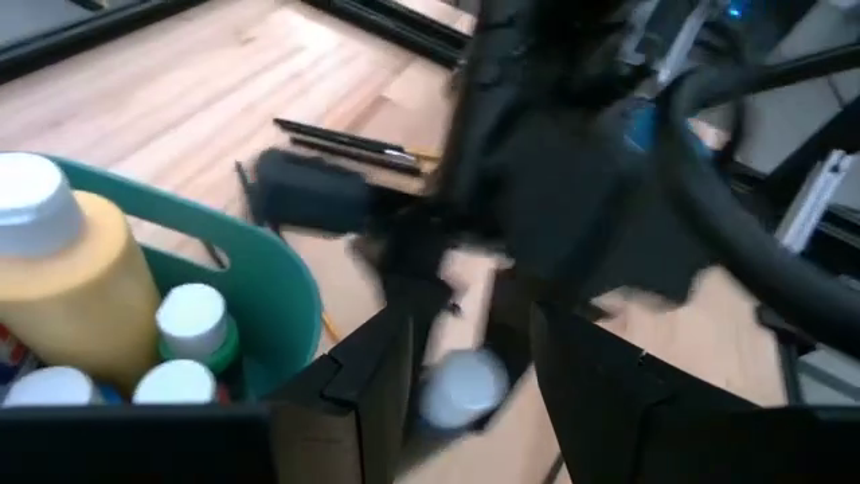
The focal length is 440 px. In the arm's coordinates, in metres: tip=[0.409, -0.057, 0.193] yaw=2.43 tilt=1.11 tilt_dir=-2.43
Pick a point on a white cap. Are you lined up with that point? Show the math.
White cap: pixel (40, 210)
Spot straight below the gripper: below the image
Gap right in the image ≈ -0.128 m
Gap up in the image ≈ 0.038 m
Image right, in the arm's axes = (cos(yaw), sin(yaw)) = (cos(2.43), sin(2.43)) = (-0.757, 0.653)
Image up, in the arm's axes = (-sin(yaw), cos(yaw)) = (-0.653, -0.757)
Move = gap right × image right + gap up × image up = -0.128 × (-0.757, 0.653) + 0.038 × (-0.653, -0.757) = (0.072, -0.112) m
New position = tip + move = (0.409, -0.057) + (0.072, -0.112) = (0.481, -0.169) m
Distance to move = √(0.072² + (-0.112)²) = 0.133 m
Lined up (within 0.02 m)? 0.133 ≥ 0.02, so no
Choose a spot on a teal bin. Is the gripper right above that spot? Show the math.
Teal bin: pixel (266, 287)
Spot straight below the gripper: below the image
Gap right in the image ≈ -0.067 m
Gap up in the image ≈ 0.070 m
Image right, in the arm's axes = (cos(yaw), sin(yaw)) = (cos(2.43), sin(2.43)) = (-0.757, 0.653)
Image up, in the arm's axes = (-sin(yaw), cos(yaw)) = (-0.653, -0.757)
Move = gap right × image right + gap up × image up = -0.067 × (-0.757, 0.653) + 0.070 × (-0.653, -0.757) = (0.005, -0.097) m
New position = tip + move = (0.409, -0.057) + (0.005, -0.097) = (0.414, -0.154) m
Distance to move = √(0.005² + (-0.097)²) = 0.097 m
Lined up (within 0.02 m)? 0.097 ≥ 0.02, so no
